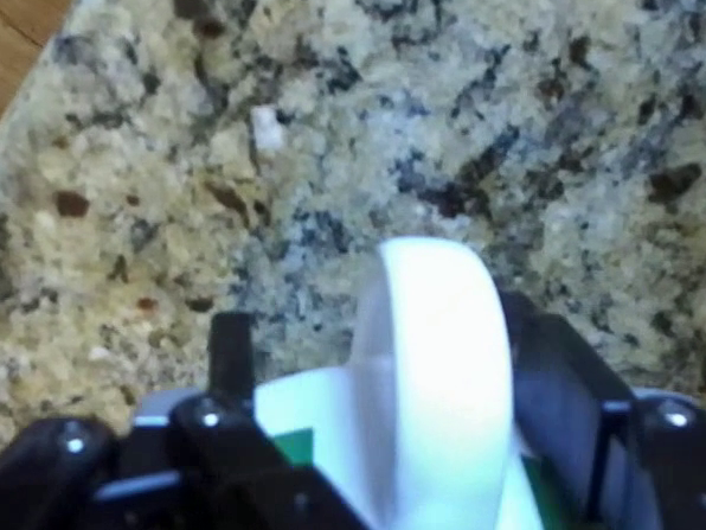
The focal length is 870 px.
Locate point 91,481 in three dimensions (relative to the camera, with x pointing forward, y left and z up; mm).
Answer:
(108, 33, -28)

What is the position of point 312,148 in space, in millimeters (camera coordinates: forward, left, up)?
(190, 9, 25)

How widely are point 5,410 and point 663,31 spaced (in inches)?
6.95

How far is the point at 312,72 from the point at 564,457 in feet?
0.295

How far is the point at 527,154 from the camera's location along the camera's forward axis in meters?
0.192

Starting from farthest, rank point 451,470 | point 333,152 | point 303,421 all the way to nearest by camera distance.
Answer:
point 333,152, point 303,421, point 451,470

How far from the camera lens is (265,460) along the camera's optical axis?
113 mm

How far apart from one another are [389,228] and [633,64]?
0.059m

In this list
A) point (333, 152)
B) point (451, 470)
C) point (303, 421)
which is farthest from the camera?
point (333, 152)

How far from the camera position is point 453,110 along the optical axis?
18.7 cm

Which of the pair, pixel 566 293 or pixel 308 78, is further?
pixel 566 293

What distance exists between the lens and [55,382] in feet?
0.704

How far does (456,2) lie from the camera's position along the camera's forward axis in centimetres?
17.8

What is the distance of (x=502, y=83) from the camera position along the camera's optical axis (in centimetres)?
18.5

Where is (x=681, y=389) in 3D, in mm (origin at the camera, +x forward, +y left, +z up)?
(144, -50, -19)

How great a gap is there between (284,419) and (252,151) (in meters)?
0.059

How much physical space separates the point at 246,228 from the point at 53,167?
46 millimetres

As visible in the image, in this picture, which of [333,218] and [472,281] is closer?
[472,281]

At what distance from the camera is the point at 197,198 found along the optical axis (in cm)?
19.4

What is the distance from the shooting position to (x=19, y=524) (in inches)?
3.99

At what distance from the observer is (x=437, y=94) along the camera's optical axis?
18.6 cm
